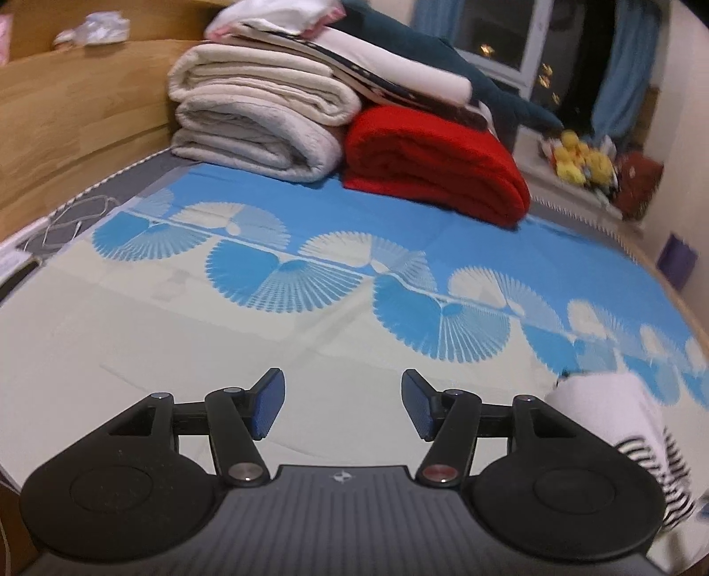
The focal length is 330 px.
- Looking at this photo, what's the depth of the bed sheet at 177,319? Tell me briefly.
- It's 16.8 in away.
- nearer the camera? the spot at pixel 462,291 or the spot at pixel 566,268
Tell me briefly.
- The spot at pixel 462,291 is nearer.
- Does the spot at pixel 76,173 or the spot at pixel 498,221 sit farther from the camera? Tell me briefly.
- The spot at pixel 498,221 is the farther one.
